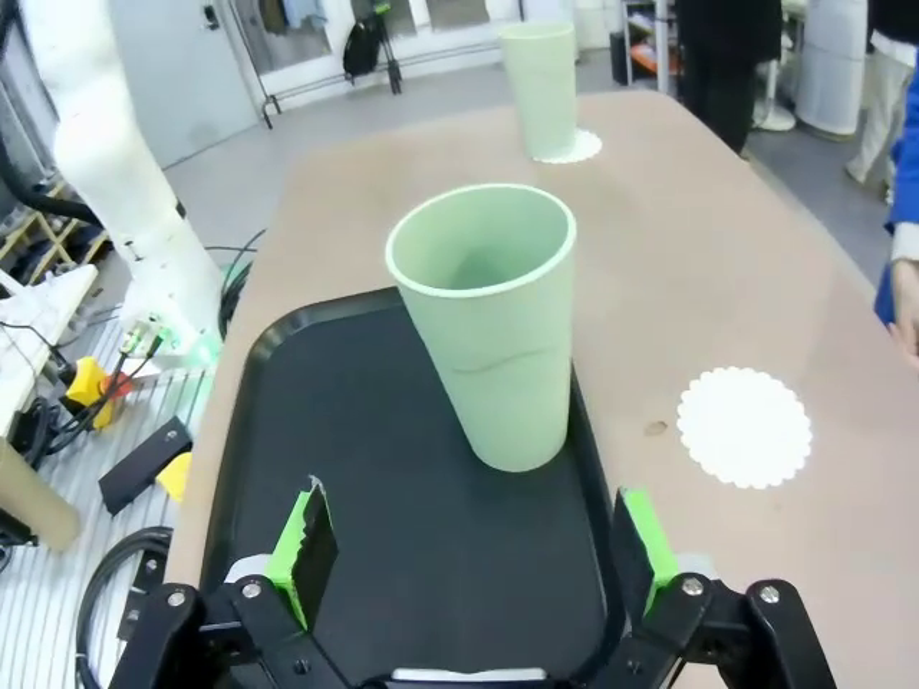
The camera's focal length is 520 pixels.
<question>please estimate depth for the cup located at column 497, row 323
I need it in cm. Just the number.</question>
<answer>21.0</answer>
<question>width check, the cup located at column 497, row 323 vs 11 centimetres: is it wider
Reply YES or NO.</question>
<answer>NO</answer>
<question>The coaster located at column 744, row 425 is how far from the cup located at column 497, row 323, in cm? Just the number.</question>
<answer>20.7</answer>
